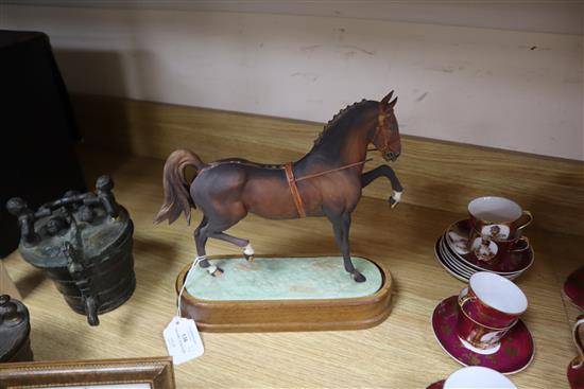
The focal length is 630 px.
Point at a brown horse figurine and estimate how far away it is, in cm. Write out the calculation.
Position in the image: (287, 182)
Edge pixels: (155, 220), (399, 148)
Apparent span = sqrt((399 - 155)^2 + (220 - 148)^2) = 254 px
True span: about 27.9 cm
Distance = focal length * true span / apparent span = 630 * 27.9 / 254 = 69.2 cm
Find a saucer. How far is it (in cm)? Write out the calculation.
Position in the image: (496, 359)
Edge pixels: (432, 322), (530, 360)
Apparent span = sqrt((530 - 432)^2 + (360 - 322)^2) = 105 px
True span: about 11.6 cm
Distance = focal length * true span / apparent span = 630 * 11.6 / 105 = 69.6 cm
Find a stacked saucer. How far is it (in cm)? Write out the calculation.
Position in the image: (469, 261)
Edge pixels: (435, 246), (528, 267)
Apparent span = sqrt((528 - 435)^2 + (267 - 246)^2) = 95 px
True span: about 11.8 cm
Distance = focal length * true span / apparent span = 630 * 11.8 / 95 = 78.3 cm
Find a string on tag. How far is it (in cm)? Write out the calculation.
Position in the image: (187, 281)
Edge pixels: (176, 316), (201, 255)
Apparent span = sqrt((201 - 176)^2 + (316 - 255)^2) = 66 px
True span: about 7.8 cm
Distance = focal length * true span / apparent span = 630 * 7.8 / 66 = 74.5 cm
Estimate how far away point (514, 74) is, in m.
0.794
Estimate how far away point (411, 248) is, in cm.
84.4
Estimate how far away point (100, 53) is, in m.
1.016
